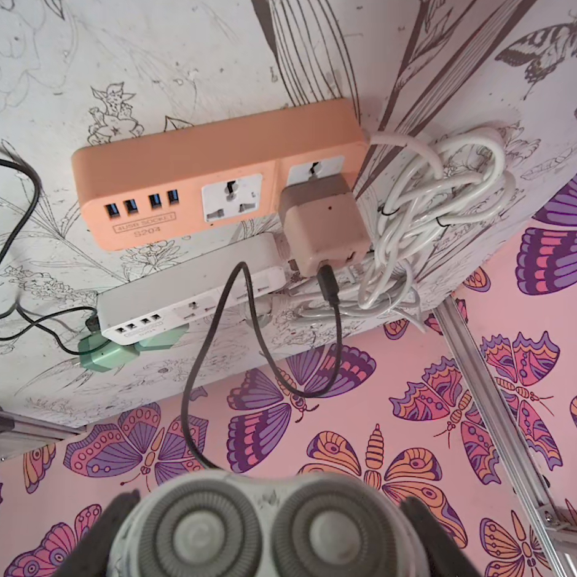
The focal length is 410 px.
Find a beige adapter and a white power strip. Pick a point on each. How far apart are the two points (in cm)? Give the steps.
Beige adapter: pixel (321, 230), depth ≈ 23.1 cm
White power strip: pixel (196, 306), depth ≈ 35.0 cm
Gap in the image plane ≈ 10.1 cm
Depth gap = 35.0 - 23.1 = 11.9 cm
Straight-line distance = sqrt(gap in the image plane^2 + depth gap^2) = sqrt(10.1^2 + 11.9^2) = 15.6 cm
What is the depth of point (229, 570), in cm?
6.4
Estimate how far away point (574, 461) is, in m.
0.620
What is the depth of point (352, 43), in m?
0.208
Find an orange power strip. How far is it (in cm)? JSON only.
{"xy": [208, 180], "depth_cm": 21.6}
